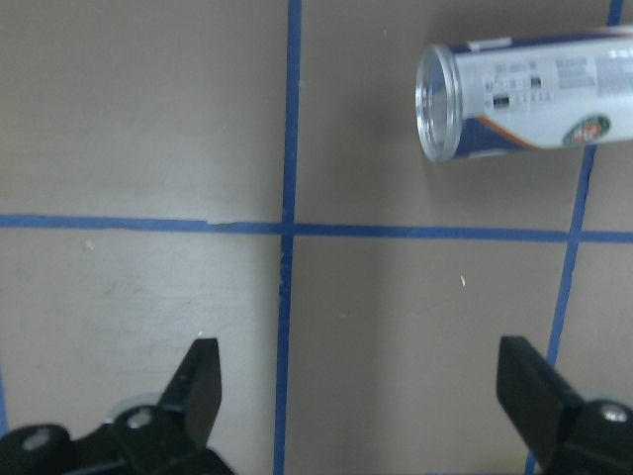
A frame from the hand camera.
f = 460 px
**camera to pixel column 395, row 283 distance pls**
Roughly 38.9 cm

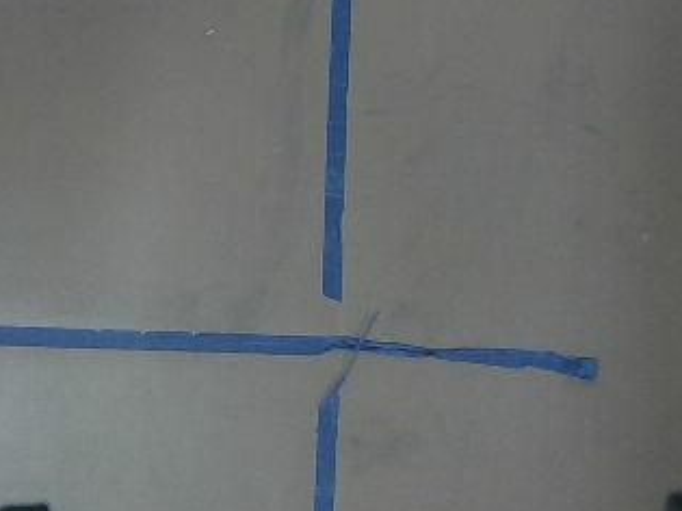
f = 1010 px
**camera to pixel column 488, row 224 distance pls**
Roughly 51.8 cm

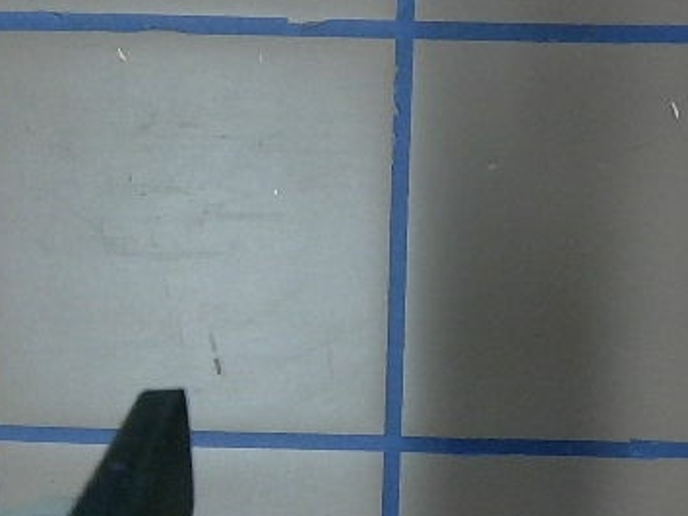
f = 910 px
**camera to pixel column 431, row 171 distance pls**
Roughly 49.9 cm

